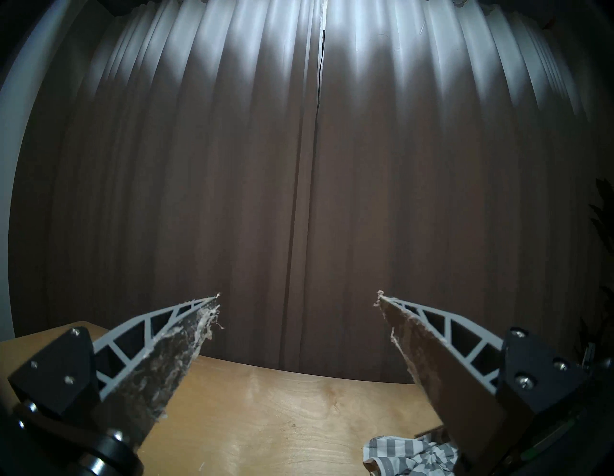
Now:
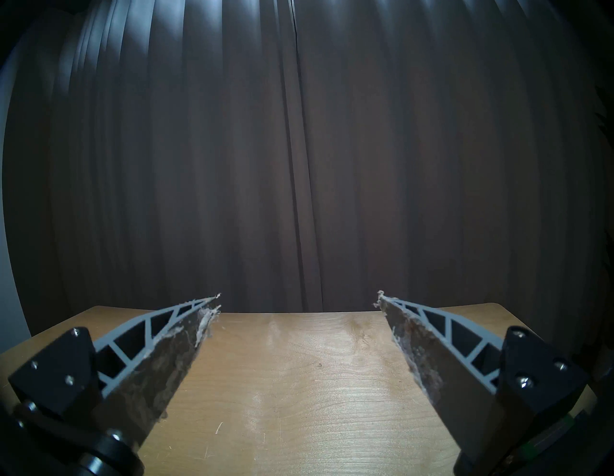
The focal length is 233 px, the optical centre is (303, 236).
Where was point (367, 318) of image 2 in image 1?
[341, 386]
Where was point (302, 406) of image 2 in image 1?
[275, 459]
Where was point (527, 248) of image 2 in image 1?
[500, 329]
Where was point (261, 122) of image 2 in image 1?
[273, 177]
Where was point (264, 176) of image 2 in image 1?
[267, 226]
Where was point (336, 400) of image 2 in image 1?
[305, 458]
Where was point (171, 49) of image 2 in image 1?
[203, 87]
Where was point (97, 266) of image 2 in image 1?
[86, 274]
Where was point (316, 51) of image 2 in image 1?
[334, 123]
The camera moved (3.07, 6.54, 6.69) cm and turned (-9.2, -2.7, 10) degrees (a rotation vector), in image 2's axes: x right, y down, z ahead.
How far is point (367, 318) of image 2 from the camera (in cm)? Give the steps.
Match in image 1: (341, 386)
Lens distortion: too large to triangulate
Depth ≈ 51.2 cm
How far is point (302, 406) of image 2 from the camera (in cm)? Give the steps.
Match in image 1: (275, 459)
Lens distortion: too large to triangulate
Depth ≈ 30.0 cm
